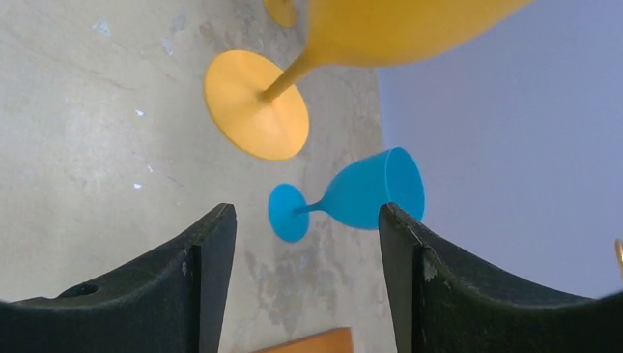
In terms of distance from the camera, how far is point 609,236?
55.7cm

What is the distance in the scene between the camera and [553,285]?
0.586m

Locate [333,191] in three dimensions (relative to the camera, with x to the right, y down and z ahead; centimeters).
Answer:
(2.4, 1.6, 45.4)

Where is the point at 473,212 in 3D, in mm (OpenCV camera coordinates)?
(262, 58, 678)

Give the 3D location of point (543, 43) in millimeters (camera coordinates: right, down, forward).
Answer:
(371, -214, 663)

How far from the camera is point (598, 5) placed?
2.044 ft

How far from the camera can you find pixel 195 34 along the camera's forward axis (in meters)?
0.474

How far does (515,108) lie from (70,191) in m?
0.631

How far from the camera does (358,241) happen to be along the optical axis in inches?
25.35

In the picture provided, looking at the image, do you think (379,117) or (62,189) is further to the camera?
(379,117)

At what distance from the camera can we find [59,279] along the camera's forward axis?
31.5cm

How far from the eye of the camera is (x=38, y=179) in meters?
0.318

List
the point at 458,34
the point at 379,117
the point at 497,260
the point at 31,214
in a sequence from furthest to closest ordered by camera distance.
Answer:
1. the point at 379,117
2. the point at 497,260
3. the point at 31,214
4. the point at 458,34

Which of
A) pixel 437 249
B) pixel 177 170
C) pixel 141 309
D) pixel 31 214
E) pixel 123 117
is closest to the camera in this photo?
pixel 141 309

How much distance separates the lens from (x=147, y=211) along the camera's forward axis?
1.252 ft

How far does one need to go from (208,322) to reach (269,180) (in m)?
0.411

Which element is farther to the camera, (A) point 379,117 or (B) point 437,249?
(A) point 379,117

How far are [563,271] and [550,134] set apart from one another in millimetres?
200

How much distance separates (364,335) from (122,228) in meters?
0.385

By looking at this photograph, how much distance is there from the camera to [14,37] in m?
0.324

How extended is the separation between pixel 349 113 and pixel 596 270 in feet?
1.379

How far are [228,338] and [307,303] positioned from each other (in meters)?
0.129

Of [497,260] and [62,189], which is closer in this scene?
[62,189]
